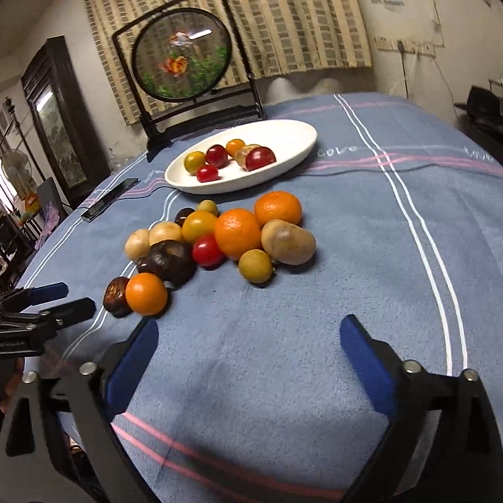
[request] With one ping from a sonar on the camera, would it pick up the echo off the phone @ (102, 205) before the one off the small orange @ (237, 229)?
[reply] no
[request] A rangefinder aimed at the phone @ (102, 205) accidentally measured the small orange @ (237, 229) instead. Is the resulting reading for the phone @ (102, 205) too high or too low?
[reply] too low
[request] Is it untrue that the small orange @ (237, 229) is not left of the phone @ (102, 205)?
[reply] no
